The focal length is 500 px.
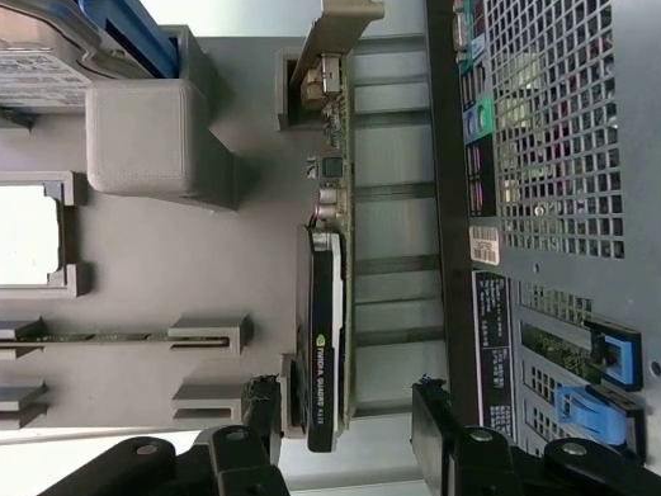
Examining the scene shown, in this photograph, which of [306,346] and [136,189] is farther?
[306,346]

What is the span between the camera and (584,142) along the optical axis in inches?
5.86

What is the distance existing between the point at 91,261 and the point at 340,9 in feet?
0.63

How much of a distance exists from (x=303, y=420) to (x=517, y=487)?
13.8cm

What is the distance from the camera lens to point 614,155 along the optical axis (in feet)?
0.44

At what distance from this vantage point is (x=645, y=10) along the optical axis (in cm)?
11.8

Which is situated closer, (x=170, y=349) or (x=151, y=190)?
(x=151, y=190)

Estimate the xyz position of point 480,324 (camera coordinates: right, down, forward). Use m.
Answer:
(0.078, 0.040, 0.262)

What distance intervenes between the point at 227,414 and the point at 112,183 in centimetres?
15.7

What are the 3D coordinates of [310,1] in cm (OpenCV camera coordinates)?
(-1.1, -13.2, 26.7)

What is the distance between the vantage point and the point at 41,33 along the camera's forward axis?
5.70 inches

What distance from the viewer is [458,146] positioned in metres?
0.26

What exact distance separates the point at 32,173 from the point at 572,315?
0.25 meters

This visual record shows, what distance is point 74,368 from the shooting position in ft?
0.87

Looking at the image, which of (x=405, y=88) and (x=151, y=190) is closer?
(x=151, y=190)

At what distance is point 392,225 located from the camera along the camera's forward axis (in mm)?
275

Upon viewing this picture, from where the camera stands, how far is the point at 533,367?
9.55 inches

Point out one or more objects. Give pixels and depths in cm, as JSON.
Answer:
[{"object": "silver bracket", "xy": [340, 13], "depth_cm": 14.7}, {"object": "black fan block", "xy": [319, 344], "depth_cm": 19.5}, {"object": "gpu", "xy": [334, 228], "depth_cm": 20.1}]
